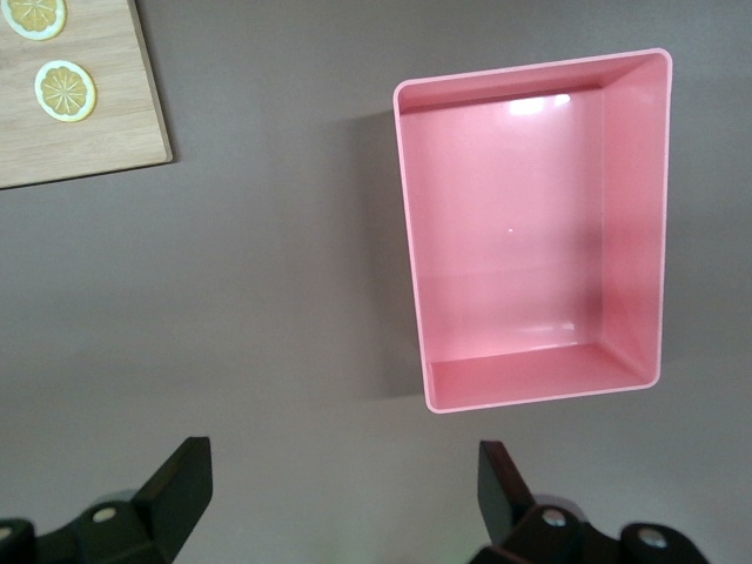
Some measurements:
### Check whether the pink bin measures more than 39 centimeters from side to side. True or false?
false

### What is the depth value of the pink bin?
about 49.2 centimeters

